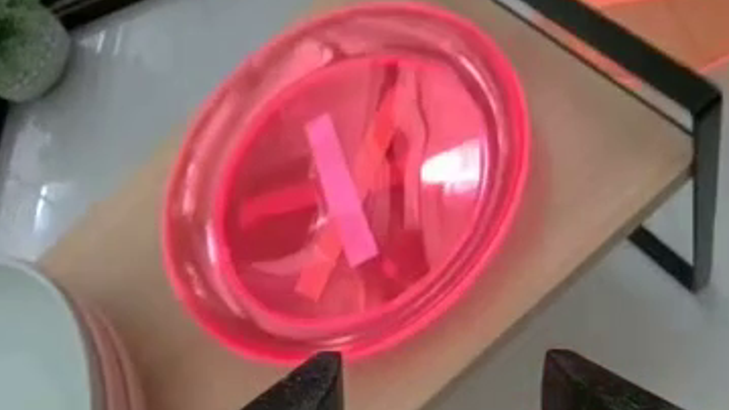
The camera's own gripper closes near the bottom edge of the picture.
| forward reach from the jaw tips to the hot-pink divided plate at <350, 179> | 17.1 cm |
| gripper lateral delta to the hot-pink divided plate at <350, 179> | 2.6 cm left |
